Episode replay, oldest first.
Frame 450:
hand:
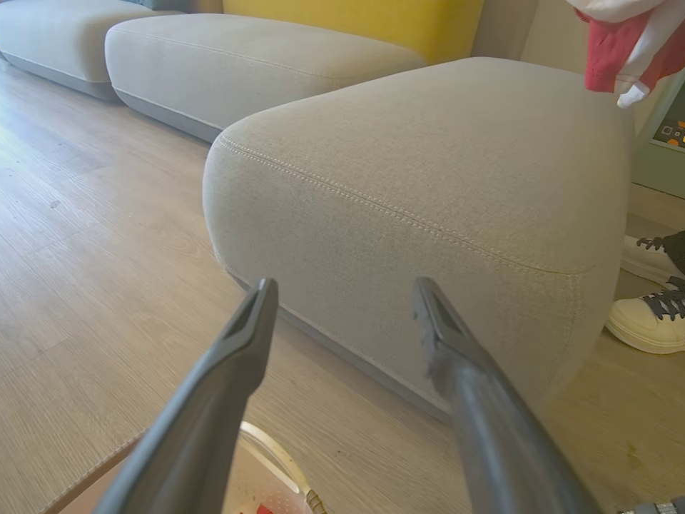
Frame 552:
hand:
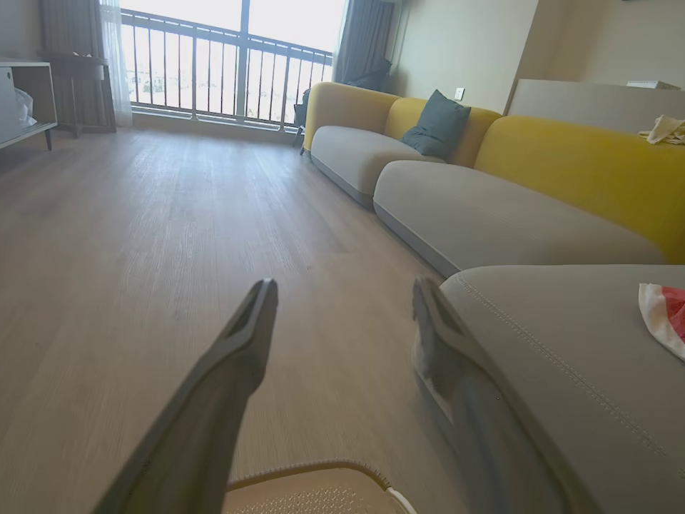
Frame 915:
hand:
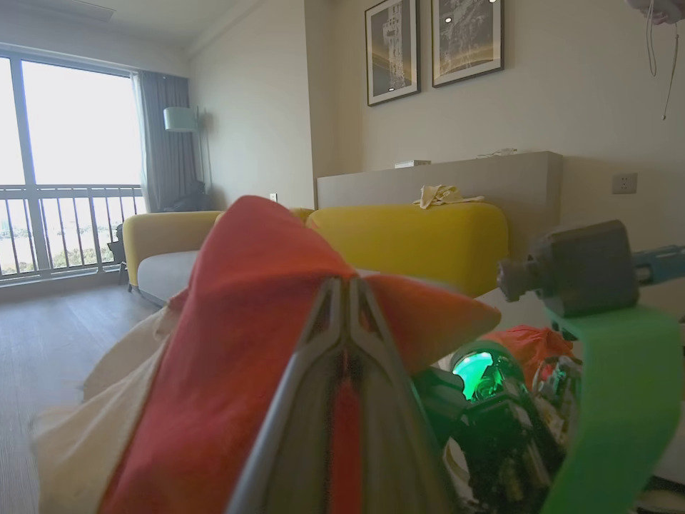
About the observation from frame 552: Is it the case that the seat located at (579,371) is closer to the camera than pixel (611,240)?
yes
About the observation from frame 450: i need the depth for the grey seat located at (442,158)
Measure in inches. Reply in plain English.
Roughly 16.3 inches.
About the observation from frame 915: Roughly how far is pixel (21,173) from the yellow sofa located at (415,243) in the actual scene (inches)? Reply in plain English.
Around 124.4 inches.
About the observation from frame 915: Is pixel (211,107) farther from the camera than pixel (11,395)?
yes
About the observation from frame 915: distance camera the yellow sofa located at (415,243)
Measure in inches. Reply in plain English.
Its depth is about 60.4 inches.
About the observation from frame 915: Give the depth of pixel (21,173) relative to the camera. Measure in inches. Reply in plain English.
107.7 inches or so.
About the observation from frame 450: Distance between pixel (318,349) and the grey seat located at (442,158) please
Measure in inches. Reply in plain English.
Looks like 15.8 inches.
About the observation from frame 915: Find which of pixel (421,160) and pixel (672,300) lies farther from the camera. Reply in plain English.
Pixel (421,160) is more distant.
